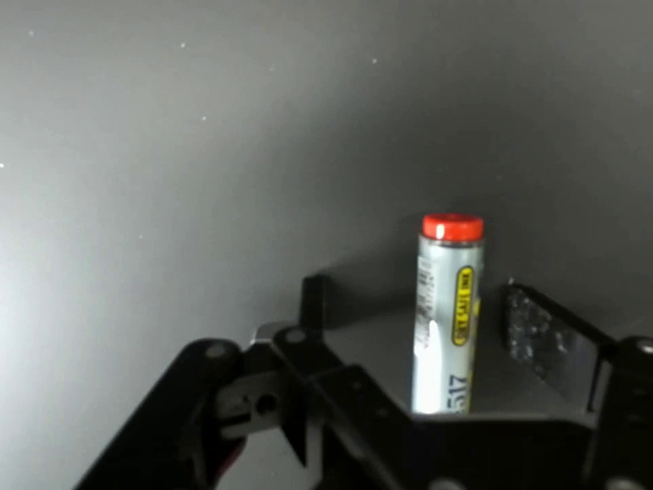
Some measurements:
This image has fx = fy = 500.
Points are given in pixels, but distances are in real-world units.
| pixel [200, 446] to pixel [154, 341] dist | 9.5 cm |
| pixel [437, 295] to pixel [328, 243] dist | 3.9 cm |
| pixel [154, 341] distance from viewpoint | 17.9 cm |
| camera depth of pixel [342, 381] | 9.7 cm |
| camera depth of pixel [328, 243] | 16.3 cm |
| pixel [370, 163] to pixel [226, 41] dist | 5.7 cm |
